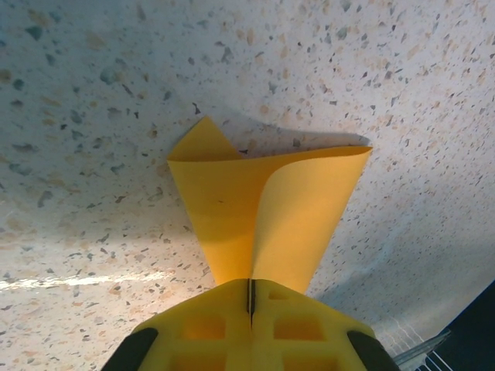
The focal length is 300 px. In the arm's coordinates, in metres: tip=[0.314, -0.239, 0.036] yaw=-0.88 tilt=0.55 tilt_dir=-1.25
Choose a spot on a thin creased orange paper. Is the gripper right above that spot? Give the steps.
Thin creased orange paper: at (265, 214)
Where the gripper would land: (221, 247)
Gap right in the picture: about 0.018 m
Gap up in the picture: about 0.010 m
Picture right, in the arm's axes = (cos(yaw), sin(yaw)) = (cos(-0.88), sin(-0.88)) = (0.637, -0.771)
Picture up, in the arm's axes = (-sin(yaw), cos(yaw)) = (0.771, 0.637)
Move = gap right * picture right + gap up * picture up = 0.018 * (0.637, -0.771) + 0.010 * (0.771, 0.637) = (0.019, -0.008) m
Target = tip + move = (0.314, -0.239) + (0.019, -0.008) = (0.333, -0.247) m
Distance to move = sqrt(0.019^2 + (-0.008)^2) = 0.021 m
Lined up (within 0.02 m)? 0.021 >= 0.02, so no
